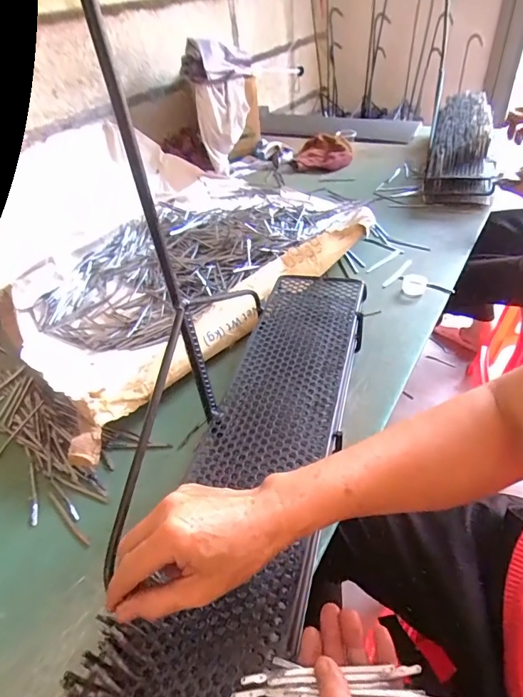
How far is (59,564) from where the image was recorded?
0.46 meters

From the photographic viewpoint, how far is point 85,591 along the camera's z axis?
0.43m

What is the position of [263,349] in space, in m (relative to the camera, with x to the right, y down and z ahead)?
(0.004, 0.002, 0.683)

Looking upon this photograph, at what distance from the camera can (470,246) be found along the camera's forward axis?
889 millimetres

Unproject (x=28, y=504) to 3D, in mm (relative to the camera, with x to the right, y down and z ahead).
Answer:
(-294, 196, 518)

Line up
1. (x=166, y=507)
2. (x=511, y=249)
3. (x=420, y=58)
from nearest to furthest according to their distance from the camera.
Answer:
(x=166, y=507), (x=511, y=249), (x=420, y=58)

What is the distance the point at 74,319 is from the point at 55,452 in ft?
1.07

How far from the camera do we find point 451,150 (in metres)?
0.98

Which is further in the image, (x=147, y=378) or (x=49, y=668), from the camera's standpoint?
(x=147, y=378)

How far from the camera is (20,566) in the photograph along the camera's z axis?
1.514ft

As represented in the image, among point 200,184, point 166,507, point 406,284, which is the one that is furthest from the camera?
point 200,184

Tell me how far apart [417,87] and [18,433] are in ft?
7.90

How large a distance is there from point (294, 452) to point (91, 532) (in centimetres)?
26.2

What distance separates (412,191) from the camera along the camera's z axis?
110.8 centimetres

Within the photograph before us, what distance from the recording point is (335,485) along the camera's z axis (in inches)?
11.82

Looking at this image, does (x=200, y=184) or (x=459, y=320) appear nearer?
(x=200, y=184)

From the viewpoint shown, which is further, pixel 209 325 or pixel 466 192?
pixel 466 192

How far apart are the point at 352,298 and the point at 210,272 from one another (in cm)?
31.6

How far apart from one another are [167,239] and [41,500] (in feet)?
2.21

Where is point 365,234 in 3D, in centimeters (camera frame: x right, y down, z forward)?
(20.7, -22.7, 81.6)

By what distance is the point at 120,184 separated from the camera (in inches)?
47.69

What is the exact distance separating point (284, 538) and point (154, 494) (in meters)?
0.28

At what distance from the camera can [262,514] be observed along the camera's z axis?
28.8 centimetres
